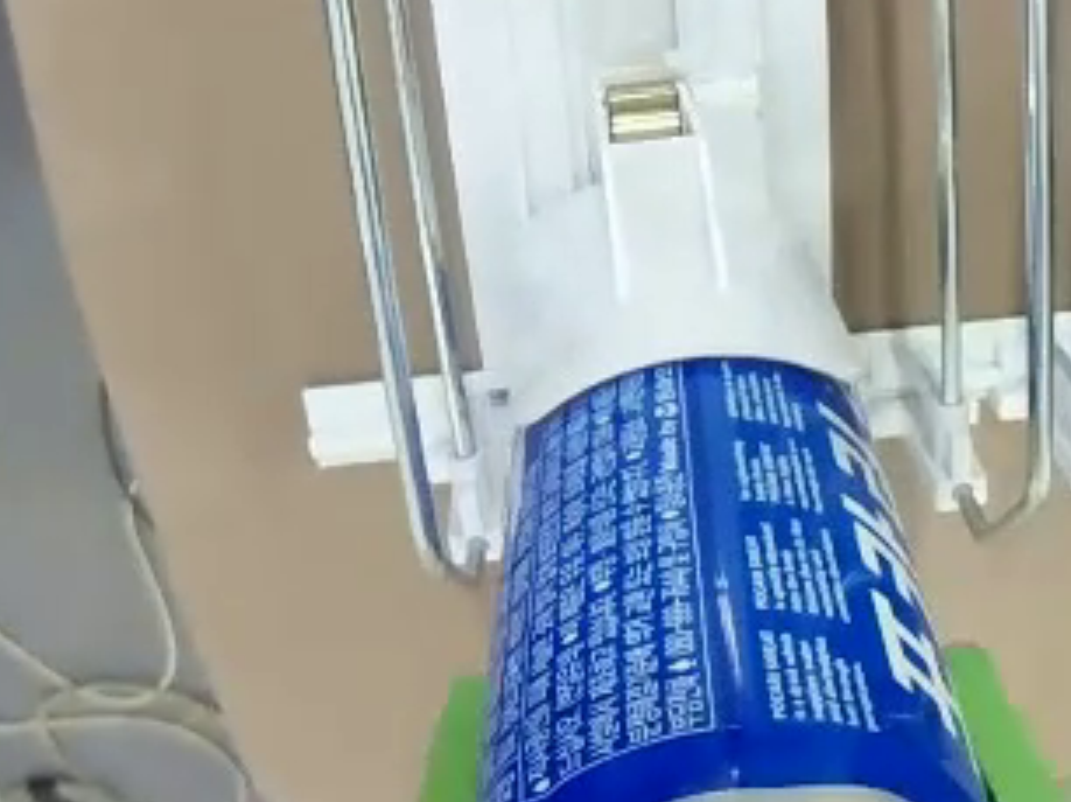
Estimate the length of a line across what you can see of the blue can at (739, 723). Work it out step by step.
Real span ≈ 4.6 cm
Edge pixels: (485, 755), (954, 696)
Apparent span = √((954 - 485)² + (755 - 696)²) = 473 px
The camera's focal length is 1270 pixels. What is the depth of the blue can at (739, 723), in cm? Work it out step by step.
Depth = focal length · real span / apparent span = 1270 · 4.6 / 473 = 12.4 cm
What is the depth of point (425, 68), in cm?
21.2
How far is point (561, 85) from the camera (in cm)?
21.0
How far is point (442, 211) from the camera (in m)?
0.22
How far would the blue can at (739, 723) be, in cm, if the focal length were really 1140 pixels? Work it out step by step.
Depth = focal length · real span / apparent span = 1140 · 4.6 / 473 = 11.1 cm
